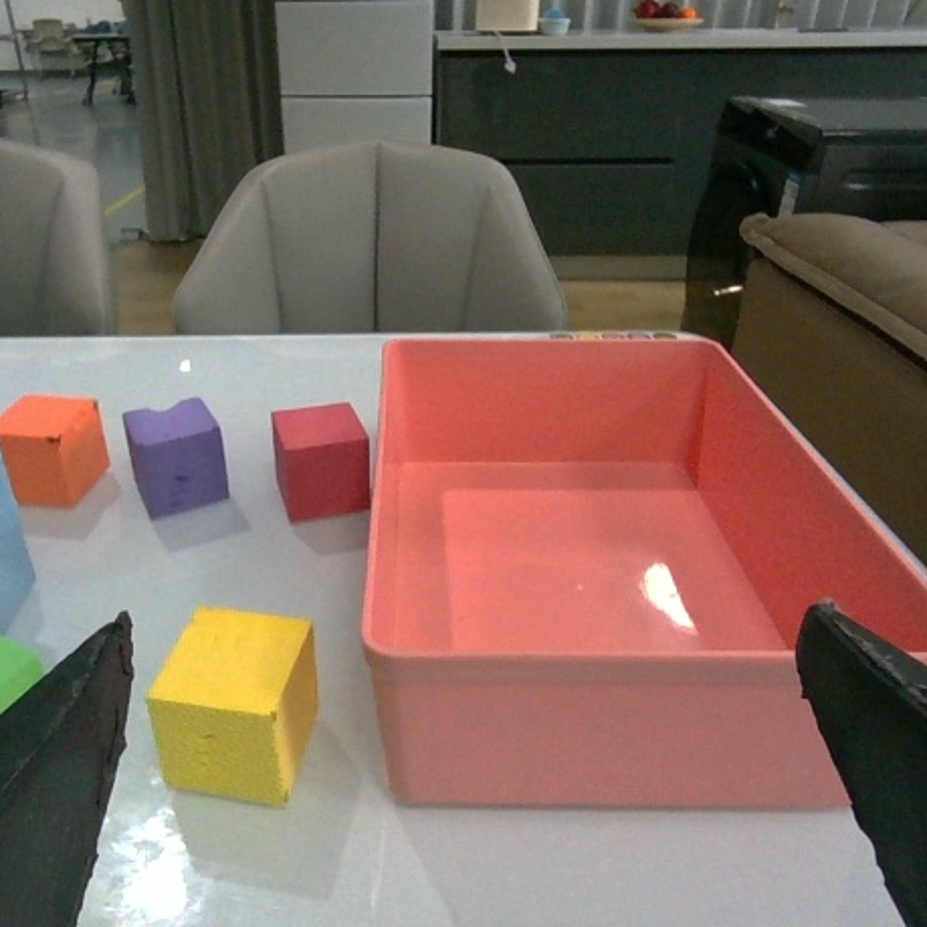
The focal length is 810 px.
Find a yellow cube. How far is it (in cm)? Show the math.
Position in the image: (233, 703)
Edge pixels: (217, 796), (247, 613)
Size in the image = sqrt((247 - 217)^2 + (796 - 613)^2) = 185 px
Actual size ≈ 8.6 cm
Depth = focal length * actual size / size in the image = 810 * 8.6 / 185 = 37.7 cm
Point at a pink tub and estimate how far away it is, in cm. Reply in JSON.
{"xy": [608, 707], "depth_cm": 32.9}
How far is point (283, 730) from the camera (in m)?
0.36
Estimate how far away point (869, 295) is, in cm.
128.5
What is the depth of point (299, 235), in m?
1.01
